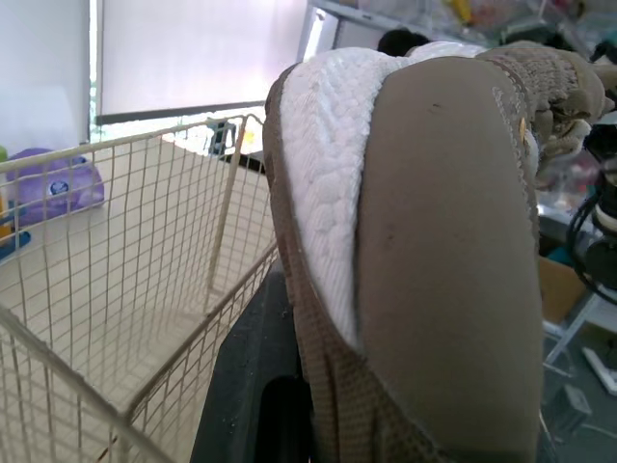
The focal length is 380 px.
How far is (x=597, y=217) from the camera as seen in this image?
0.347 meters

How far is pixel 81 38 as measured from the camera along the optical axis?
0.846 m

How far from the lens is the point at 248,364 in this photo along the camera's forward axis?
0.207 ft

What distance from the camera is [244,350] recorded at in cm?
6.5

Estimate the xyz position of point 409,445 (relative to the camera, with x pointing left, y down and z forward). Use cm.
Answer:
(-1.4, 2.9, 5.1)

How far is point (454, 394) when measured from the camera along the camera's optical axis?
0.051 m

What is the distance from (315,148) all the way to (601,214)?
38.6 centimetres

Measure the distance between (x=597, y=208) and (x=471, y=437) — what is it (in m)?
0.385

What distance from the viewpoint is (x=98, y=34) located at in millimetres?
872

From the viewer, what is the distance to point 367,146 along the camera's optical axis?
0.064 meters

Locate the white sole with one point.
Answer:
(328, 221)

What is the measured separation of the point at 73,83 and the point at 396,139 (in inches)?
40.26

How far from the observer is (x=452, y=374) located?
51 mm

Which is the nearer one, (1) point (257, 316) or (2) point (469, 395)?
(2) point (469, 395)

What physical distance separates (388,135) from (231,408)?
5.1 cm

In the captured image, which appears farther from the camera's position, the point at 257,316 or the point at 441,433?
the point at 257,316

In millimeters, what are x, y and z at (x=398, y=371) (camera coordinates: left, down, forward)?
(-13, 20, 53)
